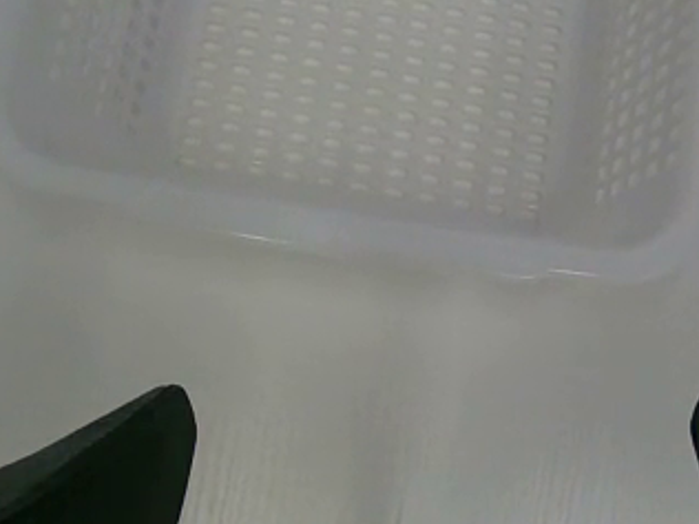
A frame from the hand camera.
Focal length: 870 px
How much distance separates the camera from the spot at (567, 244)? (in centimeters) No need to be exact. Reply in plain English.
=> In this image, the depth of the spot at (567, 244) is roughly 29 cm.
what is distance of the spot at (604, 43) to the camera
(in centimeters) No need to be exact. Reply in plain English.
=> The camera sees the spot at (604, 43) at a depth of 40 cm.
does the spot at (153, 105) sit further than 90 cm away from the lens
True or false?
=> false
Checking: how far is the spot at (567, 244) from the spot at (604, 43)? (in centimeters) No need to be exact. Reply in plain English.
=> The 3D distance between the spot at (567, 244) and the spot at (604, 43) comes to 15 cm.
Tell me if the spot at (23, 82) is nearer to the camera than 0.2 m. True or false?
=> false
